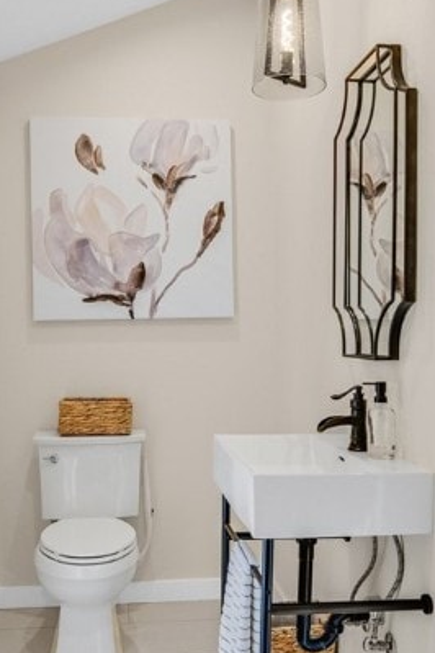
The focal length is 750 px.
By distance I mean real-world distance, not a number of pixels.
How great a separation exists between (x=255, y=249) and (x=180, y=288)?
392mm

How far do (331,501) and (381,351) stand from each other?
1.55 feet

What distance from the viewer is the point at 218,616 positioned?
3.23 m

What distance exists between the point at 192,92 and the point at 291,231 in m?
0.82

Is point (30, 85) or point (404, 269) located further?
point (30, 85)

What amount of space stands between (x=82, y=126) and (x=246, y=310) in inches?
42.6

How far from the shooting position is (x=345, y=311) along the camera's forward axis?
2372 millimetres

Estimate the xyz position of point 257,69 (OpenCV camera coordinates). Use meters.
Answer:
(0.11, -0.73, 2.15)

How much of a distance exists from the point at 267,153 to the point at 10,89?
116 centimetres

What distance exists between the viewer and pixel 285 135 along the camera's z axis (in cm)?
313

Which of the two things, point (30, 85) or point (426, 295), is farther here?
point (30, 85)

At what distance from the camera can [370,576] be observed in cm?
218

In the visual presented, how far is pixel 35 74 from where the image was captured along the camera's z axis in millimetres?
3271

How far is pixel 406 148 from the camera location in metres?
1.87

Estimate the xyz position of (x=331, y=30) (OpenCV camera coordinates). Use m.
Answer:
(0.38, -1.00, 2.55)

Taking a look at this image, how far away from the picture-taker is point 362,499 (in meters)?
1.81

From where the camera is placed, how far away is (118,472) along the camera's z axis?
3123mm

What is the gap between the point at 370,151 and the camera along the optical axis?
83.7 inches

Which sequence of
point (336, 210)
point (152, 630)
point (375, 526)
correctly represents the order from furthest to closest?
point (152, 630) > point (336, 210) > point (375, 526)

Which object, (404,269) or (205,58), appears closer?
(404,269)

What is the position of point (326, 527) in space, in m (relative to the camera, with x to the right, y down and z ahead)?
(0.26, 0.48, 1.80)

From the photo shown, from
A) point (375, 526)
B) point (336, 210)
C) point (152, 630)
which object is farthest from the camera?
point (152, 630)

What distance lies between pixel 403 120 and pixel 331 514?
3.24 ft
